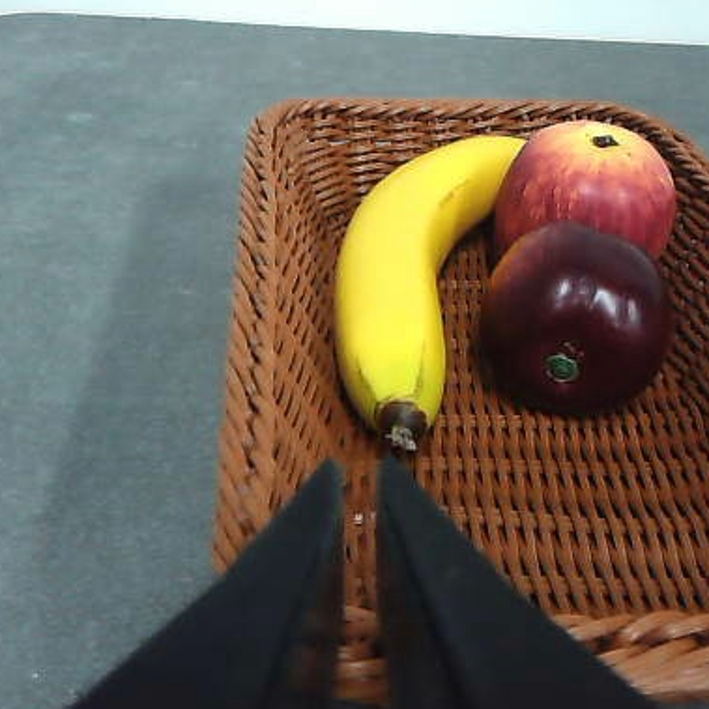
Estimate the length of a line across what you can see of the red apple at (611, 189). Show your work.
True size: about 6.7 cm
Opposite edges: (500, 189), (674, 189)
Apparent size = 674 - 500 = 174 px
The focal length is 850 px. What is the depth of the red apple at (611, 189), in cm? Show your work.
Depth = focal length * true size / apparent size = 850 * 6.7 / 174 = 32.7 cm
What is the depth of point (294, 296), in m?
0.285
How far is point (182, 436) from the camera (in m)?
0.294
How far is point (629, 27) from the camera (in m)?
0.718
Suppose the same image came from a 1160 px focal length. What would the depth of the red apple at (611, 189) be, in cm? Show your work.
Depth = focal length * true size / apparent size = 1160 * 6.7 / 174 = 44.7 cm
